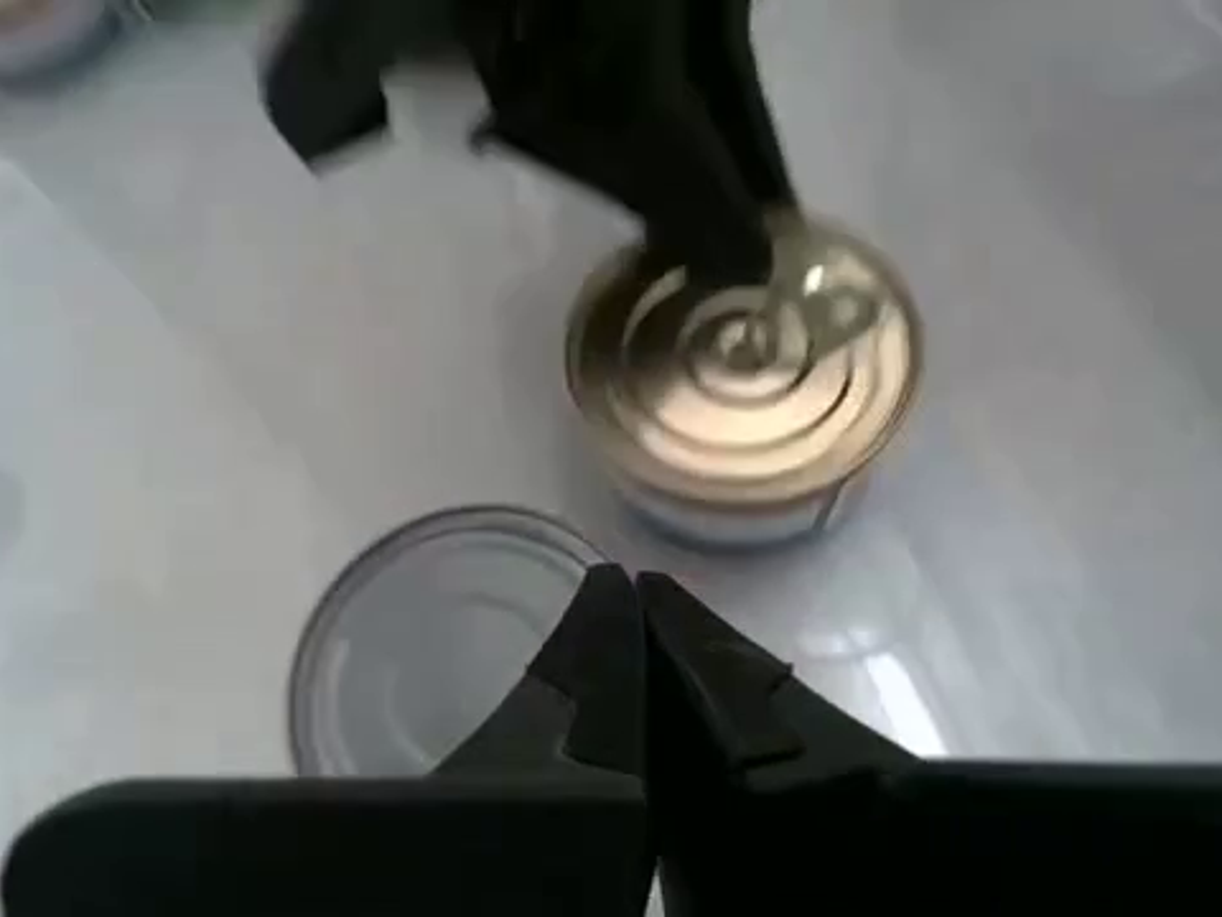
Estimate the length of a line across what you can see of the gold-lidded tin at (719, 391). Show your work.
True size ≈ 8.1 cm
Edge pixels: (587, 422), (920, 345)
Apparent size = √((920 - 587)² + (422 - 345)²) = 342 px
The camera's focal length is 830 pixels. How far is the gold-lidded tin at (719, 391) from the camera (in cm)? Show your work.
Distance from the camera = focal length · true size / apparent size = 830 · 8.1 / 342 = 19.7 cm
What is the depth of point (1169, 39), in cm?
28.6
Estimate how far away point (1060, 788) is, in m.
0.035
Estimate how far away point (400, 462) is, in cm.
25.8
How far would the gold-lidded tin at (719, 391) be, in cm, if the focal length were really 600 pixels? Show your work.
Distance from the camera = focal length · true size / apparent size = 600 · 8.1 / 342 = 14.2 cm
